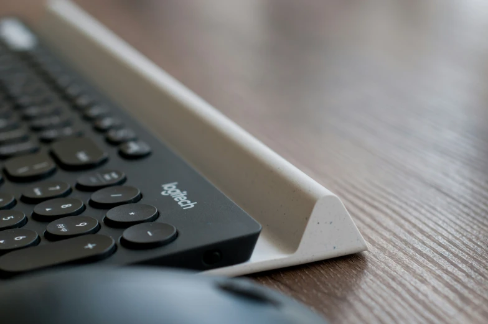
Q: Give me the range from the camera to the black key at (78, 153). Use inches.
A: About 10.9 in
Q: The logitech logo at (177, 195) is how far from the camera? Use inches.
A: About 9.7 in
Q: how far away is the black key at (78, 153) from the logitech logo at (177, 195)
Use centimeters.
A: About 4.6 cm
